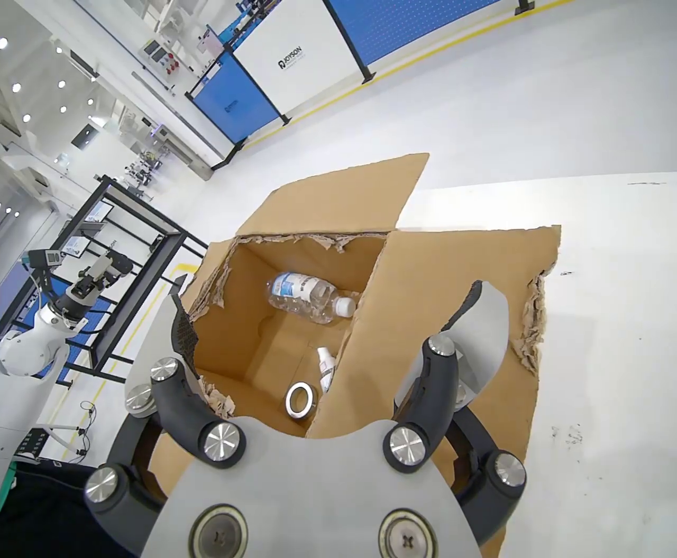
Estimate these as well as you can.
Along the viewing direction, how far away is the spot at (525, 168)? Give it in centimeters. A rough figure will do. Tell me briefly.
108 cm, roughly.

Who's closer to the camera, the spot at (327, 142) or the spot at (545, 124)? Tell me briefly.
The spot at (545, 124) is closer to the camera.

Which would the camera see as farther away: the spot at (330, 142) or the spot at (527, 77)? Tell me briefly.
It would be the spot at (330, 142).

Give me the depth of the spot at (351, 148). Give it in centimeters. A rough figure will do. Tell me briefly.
Looks like 213 cm.

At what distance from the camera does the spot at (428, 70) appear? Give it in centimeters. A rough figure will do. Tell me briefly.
About 204 cm.

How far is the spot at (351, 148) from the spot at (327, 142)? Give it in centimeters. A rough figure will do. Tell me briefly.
I get 48 cm.

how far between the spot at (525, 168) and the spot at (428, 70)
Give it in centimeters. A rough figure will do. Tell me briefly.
Around 156 cm, point to point.

